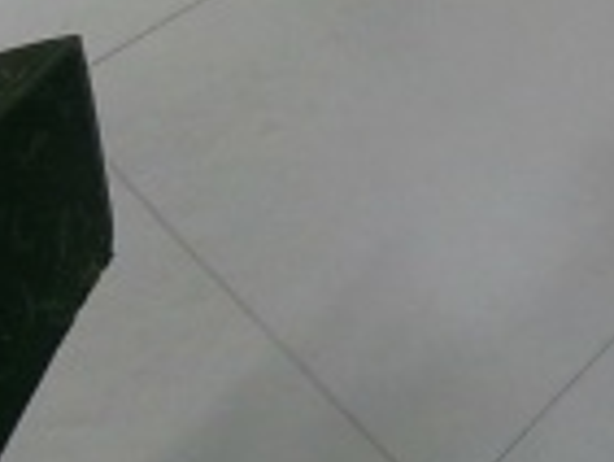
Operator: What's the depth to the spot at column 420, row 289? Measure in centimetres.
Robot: Looks like 14.0 centimetres.
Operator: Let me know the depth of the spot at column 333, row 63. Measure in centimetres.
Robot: It's about 16.2 centimetres away.
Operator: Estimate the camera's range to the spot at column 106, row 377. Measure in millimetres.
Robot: Roughly 136 millimetres from the viewpoint.
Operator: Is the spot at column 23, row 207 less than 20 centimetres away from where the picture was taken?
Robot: Yes
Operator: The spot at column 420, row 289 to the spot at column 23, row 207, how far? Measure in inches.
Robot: I get 2.7 inches.
